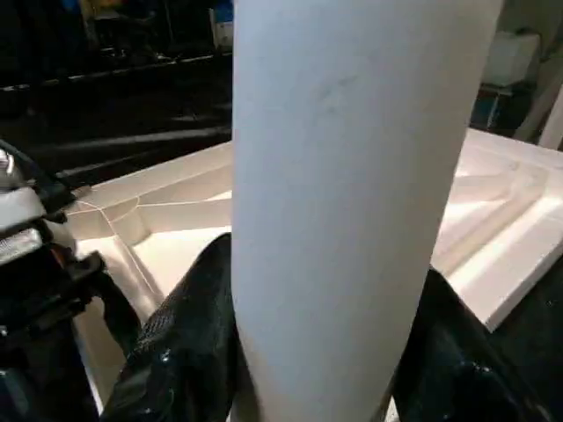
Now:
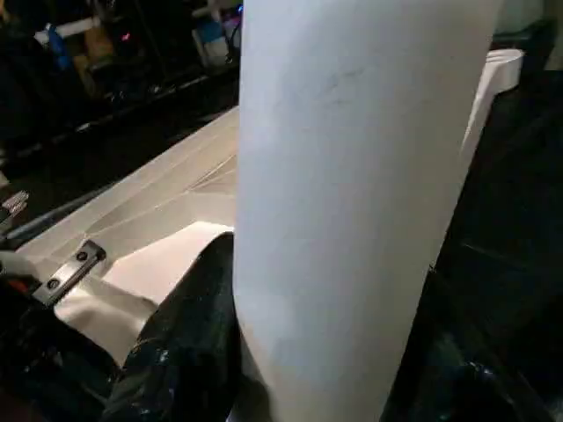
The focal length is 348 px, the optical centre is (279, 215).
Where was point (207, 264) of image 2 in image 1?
on the gripper
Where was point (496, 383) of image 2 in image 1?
on the gripper
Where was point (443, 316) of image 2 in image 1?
on the gripper
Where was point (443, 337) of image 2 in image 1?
on the gripper
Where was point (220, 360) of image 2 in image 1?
on the gripper
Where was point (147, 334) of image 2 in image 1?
on the gripper
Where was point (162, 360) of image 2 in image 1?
on the gripper
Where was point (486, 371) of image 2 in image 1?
on the gripper
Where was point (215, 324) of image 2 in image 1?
on the gripper
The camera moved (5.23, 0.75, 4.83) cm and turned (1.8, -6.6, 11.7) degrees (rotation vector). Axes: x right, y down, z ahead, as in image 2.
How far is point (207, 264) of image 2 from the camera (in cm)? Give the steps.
Match in image 1: it moves with the camera, so can't triangulate
Depth ~ 7.8 cm
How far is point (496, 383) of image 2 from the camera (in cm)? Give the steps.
Match in image 1: it moves with the camera, so can't triangulate
Depth ~ 5.8 cm
